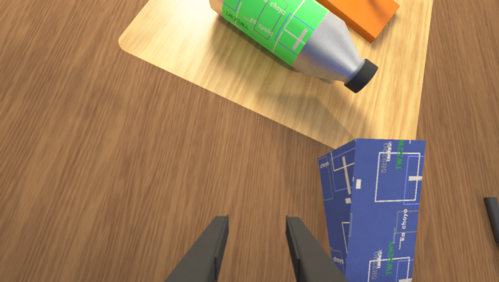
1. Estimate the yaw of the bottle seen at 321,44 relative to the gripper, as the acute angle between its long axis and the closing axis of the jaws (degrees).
33
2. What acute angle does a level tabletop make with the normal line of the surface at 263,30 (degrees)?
10
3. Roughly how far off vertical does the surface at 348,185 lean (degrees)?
0
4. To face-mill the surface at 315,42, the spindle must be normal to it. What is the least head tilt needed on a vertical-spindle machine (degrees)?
46
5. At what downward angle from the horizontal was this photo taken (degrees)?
67
